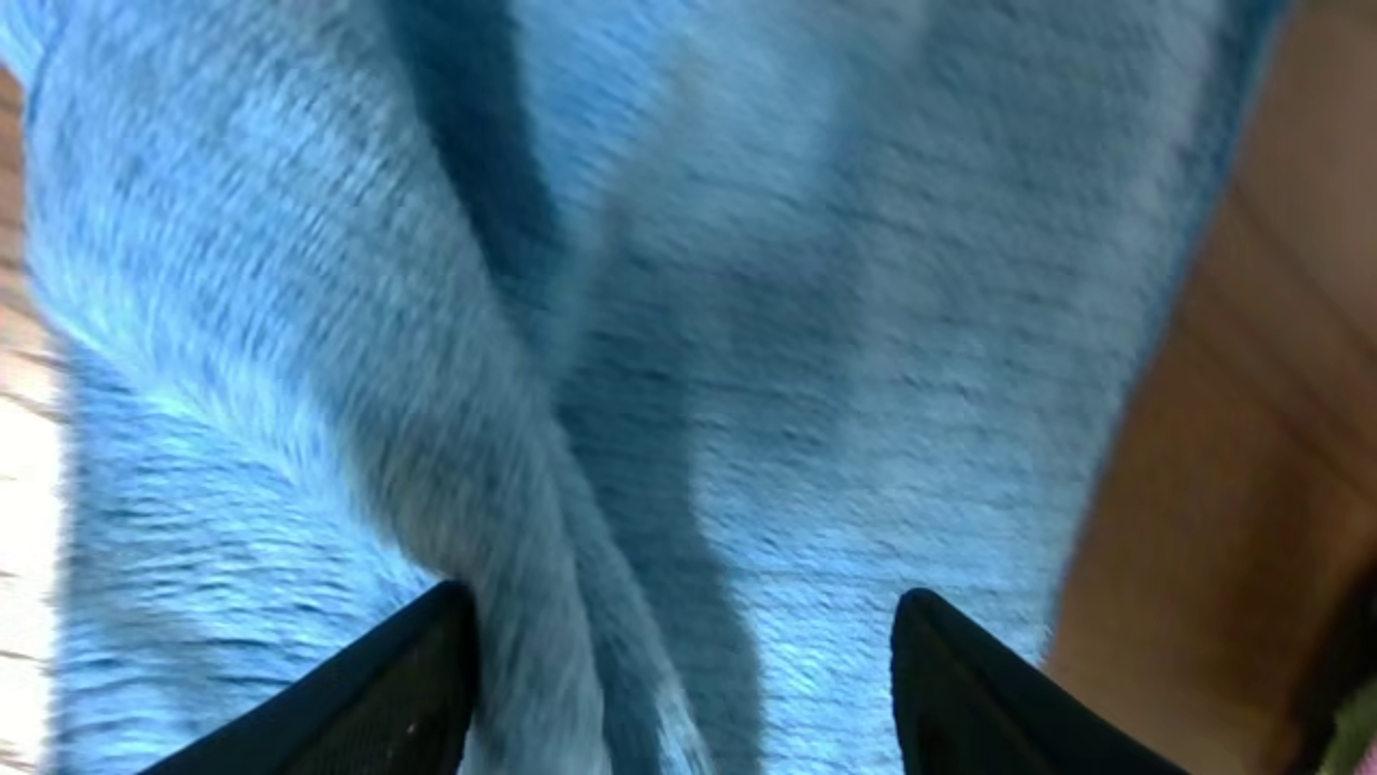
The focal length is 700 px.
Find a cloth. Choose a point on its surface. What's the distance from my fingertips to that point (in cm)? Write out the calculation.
Where the fingertips would meet: pixel (680, 641), depth ≈ 9.5 cm
Cloth: pixel (618, 308), depth ≈ 12.8 cm
Forward = object depth − fingertip depth = 12.8 − 9.5 = 3.3 cm
Right of the fingertips ≈ -1.1 cm
Down from the fingertips ≈ -4.9 cm
Distance = √(forward² + right² + down²) = √(3.3² + (-1.1)² + (-4.9)²) = 6.0 cm
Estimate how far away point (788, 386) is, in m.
0.142
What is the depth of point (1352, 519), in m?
0.198
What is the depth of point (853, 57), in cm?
13.1
